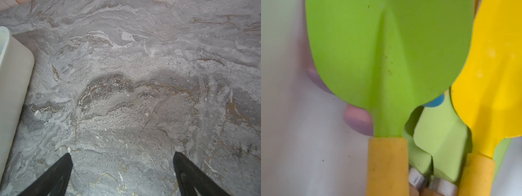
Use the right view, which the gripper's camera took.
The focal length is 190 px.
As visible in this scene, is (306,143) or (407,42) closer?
(407,42)

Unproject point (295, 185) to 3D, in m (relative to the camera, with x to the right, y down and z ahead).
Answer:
(-0.058, 0.049, 0.113)

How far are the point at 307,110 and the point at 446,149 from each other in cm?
8.8

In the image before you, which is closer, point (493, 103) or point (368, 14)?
point (368, 14)

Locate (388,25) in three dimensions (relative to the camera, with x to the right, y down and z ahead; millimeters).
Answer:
(-1, -30, 86)

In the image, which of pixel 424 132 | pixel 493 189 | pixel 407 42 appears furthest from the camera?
pixel 493 189

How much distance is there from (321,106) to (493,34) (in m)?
0.111

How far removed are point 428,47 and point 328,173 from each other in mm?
92

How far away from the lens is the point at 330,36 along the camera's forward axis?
89 millimetres

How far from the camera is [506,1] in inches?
4.23

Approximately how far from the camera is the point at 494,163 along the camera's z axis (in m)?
0.108

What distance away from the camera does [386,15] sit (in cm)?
8.7

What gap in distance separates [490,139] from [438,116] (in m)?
0.036

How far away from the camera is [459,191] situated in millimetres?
106

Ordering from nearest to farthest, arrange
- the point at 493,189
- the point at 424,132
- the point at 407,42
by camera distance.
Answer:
1. the point at 407,42
2. the point at 424,132
3. the point at 493,189

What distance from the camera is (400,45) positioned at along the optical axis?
8.6 centimetres

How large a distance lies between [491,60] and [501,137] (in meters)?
0.046

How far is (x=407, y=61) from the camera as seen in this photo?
0.282 feet

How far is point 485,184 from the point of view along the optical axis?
0.103 metres

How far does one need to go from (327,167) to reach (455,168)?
0.263 feet

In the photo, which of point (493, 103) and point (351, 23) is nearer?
point (351, 23)

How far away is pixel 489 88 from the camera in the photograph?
0.116 meters

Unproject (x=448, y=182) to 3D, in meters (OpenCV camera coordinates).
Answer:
(0.034, 0.047, 0.107)
